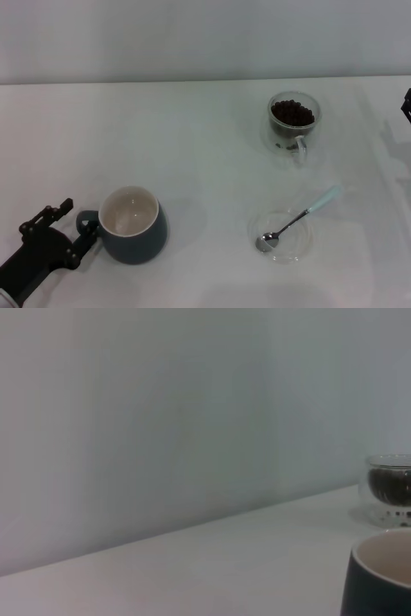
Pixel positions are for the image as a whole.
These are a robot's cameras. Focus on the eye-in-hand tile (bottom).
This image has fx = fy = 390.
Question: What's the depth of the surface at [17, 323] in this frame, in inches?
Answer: 14.5in

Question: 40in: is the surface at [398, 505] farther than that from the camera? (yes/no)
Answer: no

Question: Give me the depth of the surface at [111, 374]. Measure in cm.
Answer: 42.8cm

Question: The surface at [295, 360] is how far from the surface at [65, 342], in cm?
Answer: 32.4cm

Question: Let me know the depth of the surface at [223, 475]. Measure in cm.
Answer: 54.7cm

